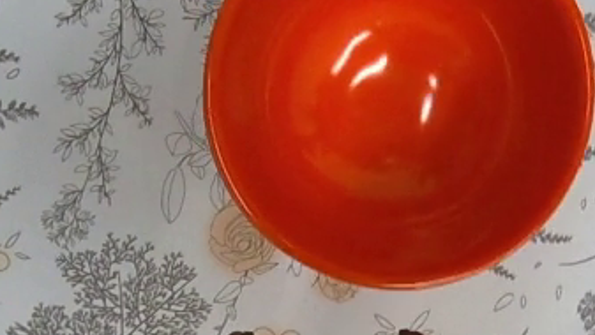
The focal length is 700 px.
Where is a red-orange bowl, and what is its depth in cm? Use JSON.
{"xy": [401, 92], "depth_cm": 23.5}
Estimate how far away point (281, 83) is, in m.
0.217
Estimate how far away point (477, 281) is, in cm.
27.8
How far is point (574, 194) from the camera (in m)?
0.279
